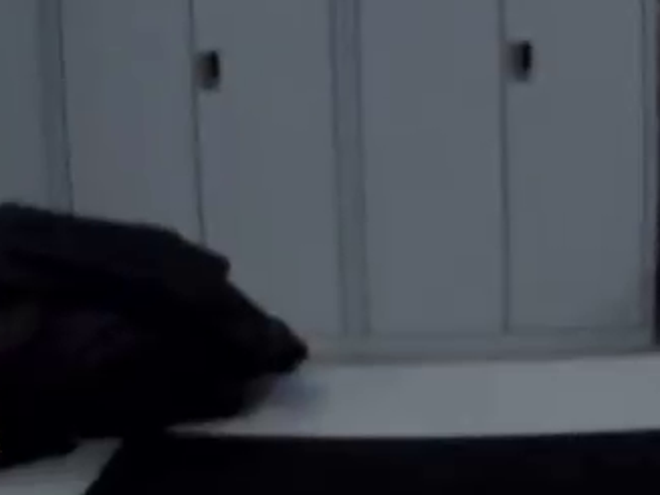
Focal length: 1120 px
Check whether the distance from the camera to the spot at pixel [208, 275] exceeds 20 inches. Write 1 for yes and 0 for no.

1

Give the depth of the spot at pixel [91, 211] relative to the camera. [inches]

148 inches

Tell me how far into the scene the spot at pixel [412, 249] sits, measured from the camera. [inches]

145 inches

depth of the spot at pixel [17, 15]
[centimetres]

347 centimetres

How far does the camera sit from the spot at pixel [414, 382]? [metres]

1.09 metres

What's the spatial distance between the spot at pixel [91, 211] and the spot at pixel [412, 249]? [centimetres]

111 centimetres

